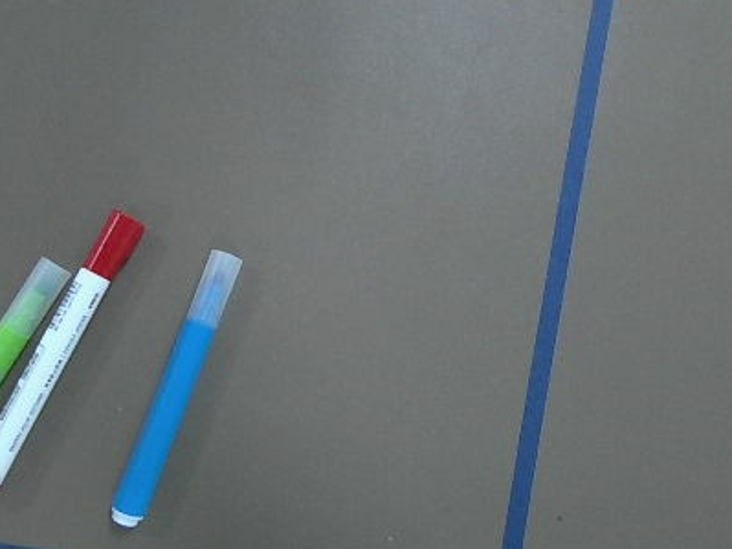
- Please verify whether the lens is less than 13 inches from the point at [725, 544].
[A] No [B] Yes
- A
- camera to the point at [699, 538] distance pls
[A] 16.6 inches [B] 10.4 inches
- A
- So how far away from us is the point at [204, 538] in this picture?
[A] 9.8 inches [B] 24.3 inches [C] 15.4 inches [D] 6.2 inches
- C
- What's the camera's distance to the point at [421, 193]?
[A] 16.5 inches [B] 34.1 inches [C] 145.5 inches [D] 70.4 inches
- A
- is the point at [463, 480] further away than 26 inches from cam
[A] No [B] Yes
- A
